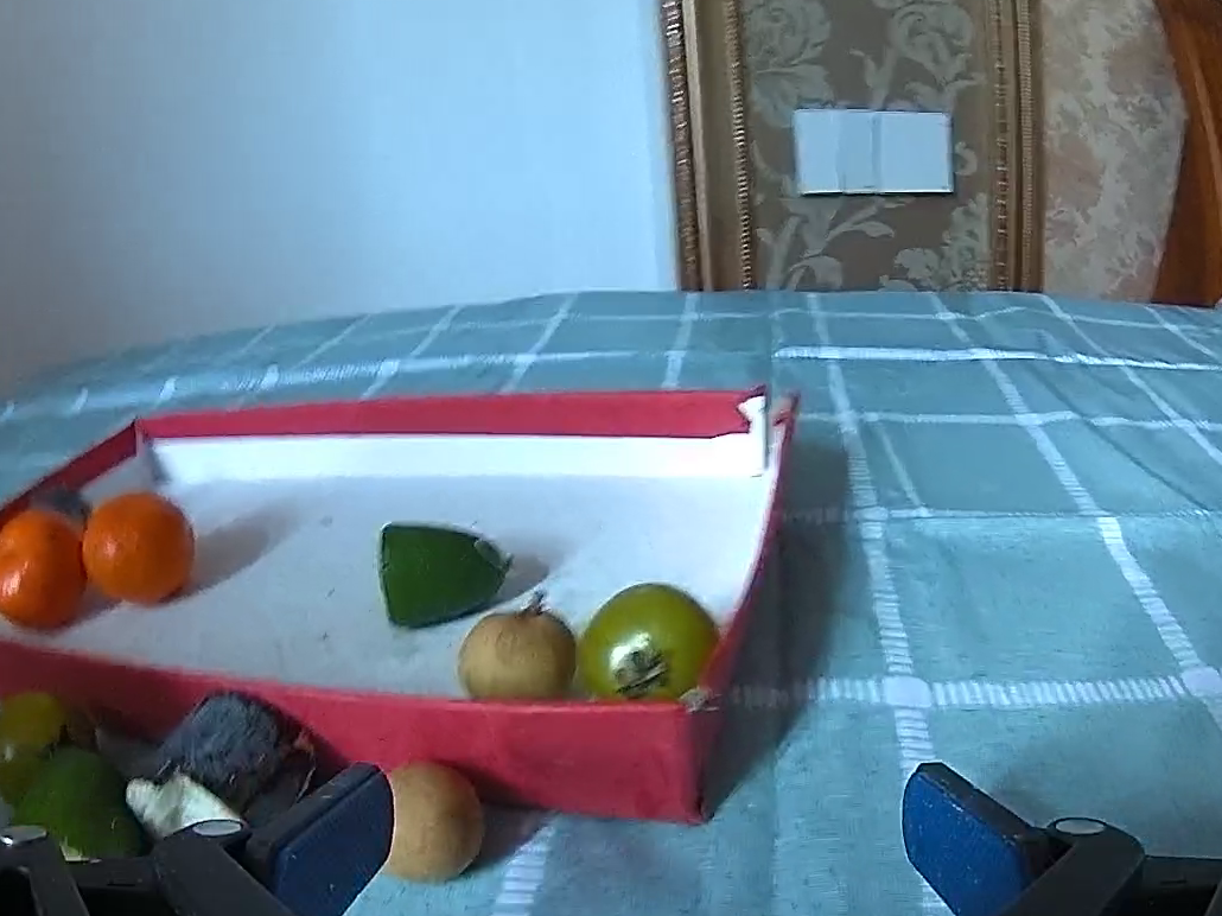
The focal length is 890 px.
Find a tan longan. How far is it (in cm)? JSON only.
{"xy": [517, 656], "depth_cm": 21.3}
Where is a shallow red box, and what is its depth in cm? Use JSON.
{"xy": [539, 740], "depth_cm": 18.0}
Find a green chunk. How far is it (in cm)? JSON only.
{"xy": [78, 805], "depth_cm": 16.2}
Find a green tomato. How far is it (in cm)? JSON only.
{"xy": [648, 642], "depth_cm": 20.4}
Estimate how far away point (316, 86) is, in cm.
78.1
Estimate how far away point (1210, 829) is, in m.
0.167
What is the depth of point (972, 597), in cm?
26.2
